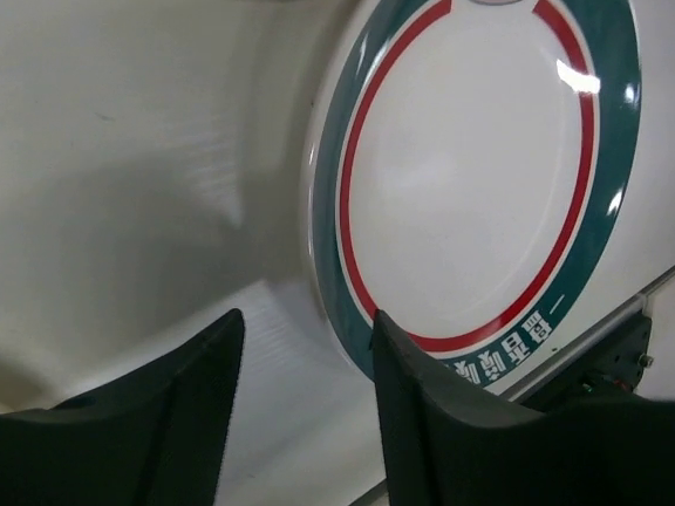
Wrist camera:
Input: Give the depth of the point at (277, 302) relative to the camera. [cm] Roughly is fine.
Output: 17 centimetres.
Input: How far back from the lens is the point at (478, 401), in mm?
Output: 78 millimetres.
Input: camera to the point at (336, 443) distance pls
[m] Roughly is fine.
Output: 0.21 metres.
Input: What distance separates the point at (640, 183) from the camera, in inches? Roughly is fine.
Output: 12 inches.
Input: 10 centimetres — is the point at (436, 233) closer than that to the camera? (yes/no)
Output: No.
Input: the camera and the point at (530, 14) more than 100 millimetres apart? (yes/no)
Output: Yes.
